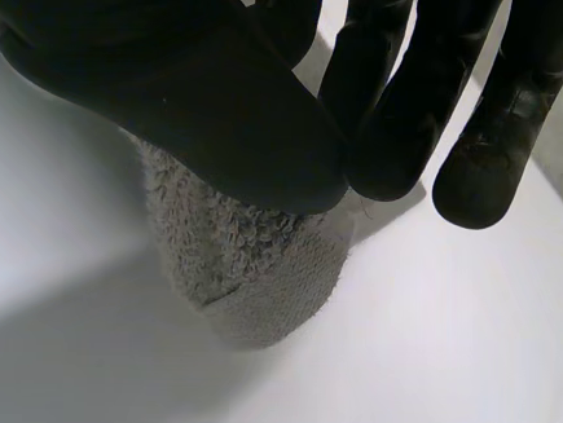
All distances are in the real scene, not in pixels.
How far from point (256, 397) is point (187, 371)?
0.129 feet

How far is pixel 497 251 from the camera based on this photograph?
457mm

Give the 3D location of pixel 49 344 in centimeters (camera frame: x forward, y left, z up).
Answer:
(22.9, 10.3, -5.9)

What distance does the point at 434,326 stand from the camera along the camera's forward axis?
1.153 ft

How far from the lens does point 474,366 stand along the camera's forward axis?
1.173 ft

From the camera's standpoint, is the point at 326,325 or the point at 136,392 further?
the point at 326,325

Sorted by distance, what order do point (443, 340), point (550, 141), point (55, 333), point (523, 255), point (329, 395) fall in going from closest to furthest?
point (55, 333)
point (329, 395)
point (443, 340)
point (523, 255)
point (550, 141)

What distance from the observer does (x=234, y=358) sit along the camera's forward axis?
0.265 metres

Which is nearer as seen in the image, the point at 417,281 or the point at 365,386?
the point at 365,386

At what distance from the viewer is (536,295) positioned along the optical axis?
1.529 ft

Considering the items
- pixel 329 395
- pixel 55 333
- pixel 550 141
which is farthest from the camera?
pixel 550 141

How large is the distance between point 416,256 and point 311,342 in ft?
0.404

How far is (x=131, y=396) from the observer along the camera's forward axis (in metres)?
0.233

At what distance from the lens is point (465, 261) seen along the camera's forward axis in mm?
412

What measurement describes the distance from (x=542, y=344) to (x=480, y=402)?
0.125m

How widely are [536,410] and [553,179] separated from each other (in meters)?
0.381

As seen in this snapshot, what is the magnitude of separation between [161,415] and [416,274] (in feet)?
0.673

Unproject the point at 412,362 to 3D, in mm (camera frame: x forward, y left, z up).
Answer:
(323, -85, -98)

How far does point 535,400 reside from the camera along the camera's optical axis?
0.385 meters

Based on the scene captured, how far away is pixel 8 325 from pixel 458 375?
0.277m

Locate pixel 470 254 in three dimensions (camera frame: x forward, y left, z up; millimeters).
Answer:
(423, -160, -36)

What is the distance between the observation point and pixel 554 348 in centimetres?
43.9

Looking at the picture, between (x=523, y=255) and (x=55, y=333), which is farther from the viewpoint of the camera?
(x=523, y=255)
